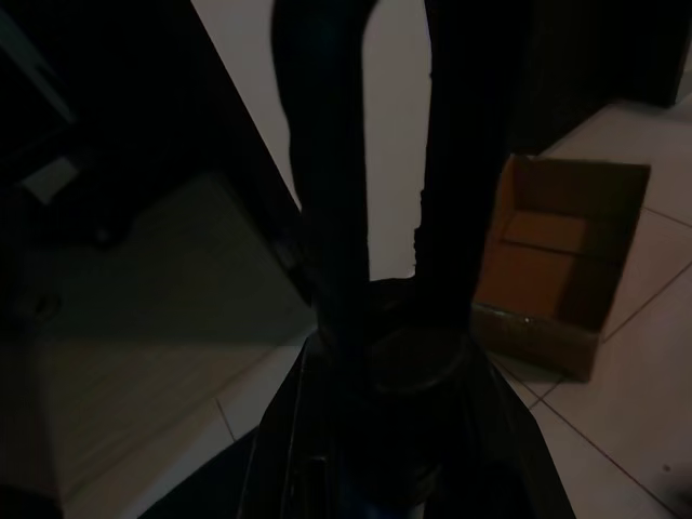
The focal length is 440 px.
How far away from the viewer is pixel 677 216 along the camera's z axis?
38.03 inches

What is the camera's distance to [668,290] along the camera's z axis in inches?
34.48

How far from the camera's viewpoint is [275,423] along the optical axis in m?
0.068

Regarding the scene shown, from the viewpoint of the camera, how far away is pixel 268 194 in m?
0.735

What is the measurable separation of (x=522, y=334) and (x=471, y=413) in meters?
0.830

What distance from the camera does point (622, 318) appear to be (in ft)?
2.864

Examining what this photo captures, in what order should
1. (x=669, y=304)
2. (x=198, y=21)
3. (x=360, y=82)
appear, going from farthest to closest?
(x=669, y=304)
(x=198, y=21)
(x=360, y=82)

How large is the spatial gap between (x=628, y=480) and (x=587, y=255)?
0.440 metres

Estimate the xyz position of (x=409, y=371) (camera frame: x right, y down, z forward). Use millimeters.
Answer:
(10, 18, 67)

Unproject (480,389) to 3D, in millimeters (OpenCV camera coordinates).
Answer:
(22, 22, 71)

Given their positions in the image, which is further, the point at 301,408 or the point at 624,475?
the point at 624,475

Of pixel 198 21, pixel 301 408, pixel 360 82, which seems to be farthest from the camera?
pixel 198 21

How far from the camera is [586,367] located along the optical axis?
2.611 feet

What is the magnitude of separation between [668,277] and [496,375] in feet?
3.404

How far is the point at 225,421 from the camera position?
3.197ft

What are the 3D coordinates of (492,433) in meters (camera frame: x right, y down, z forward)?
(0.023, 0.027, 0.066)

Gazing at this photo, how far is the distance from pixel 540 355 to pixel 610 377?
0.132m

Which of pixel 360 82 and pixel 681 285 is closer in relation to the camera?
pixel 360 82

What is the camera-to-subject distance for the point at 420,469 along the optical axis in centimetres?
7.5

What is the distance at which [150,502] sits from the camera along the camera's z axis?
2.956ft

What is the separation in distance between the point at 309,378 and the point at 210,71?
0.604m

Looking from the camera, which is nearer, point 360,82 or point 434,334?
point 360,82
